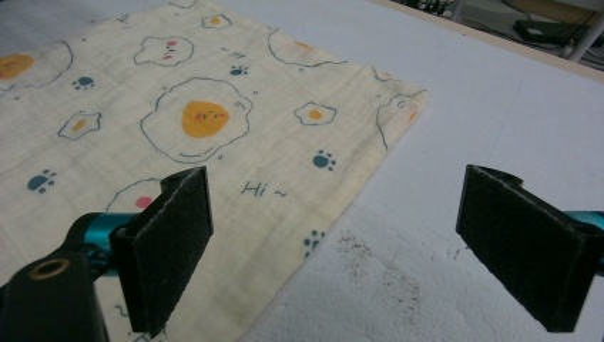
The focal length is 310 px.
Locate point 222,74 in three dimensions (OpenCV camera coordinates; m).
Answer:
(-0.066, -0.080, 0.257)

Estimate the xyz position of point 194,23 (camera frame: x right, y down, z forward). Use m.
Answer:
(-0.108, -0.149, 0.312)

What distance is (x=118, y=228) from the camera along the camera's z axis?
0.213 feet

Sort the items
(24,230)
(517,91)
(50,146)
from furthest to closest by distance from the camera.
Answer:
(517,91), (50,146), (24,230)

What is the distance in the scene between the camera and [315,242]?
165 millimetres

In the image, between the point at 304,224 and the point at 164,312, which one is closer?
the point at 164,312

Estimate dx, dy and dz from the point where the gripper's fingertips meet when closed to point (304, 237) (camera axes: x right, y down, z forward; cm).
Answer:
(-0.8, 2.9, 5.4)

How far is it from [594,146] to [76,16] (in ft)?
1.542

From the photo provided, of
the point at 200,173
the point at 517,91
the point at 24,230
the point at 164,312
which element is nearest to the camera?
the point at 164,312

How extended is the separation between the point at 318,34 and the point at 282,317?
26.6 centimetres

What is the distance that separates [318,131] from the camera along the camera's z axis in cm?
22.0

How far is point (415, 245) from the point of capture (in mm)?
167

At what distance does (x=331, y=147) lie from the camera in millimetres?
211

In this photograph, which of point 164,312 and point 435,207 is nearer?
point 164,312

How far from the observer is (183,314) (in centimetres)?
13.8

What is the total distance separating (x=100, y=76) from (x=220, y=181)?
0.498 ft

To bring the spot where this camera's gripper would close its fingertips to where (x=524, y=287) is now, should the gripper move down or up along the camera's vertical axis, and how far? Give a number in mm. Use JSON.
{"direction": "down", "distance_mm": 21}

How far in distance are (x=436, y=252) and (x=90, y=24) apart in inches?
14.16

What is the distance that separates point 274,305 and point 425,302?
2.84 inches

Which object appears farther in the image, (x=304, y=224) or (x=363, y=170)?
(x=363, y=170)

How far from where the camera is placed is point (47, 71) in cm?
24.7

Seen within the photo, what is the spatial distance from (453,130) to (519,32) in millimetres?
2032

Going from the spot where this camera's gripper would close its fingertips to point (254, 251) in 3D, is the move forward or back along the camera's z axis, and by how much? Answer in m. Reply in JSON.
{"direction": "forward", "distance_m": 0.047}

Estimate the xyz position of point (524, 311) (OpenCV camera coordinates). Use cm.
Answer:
(10.7, 6.8, 14.8)

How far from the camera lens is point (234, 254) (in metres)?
0.158

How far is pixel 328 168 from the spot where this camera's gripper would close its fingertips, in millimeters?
87

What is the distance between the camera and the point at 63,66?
0.253 m
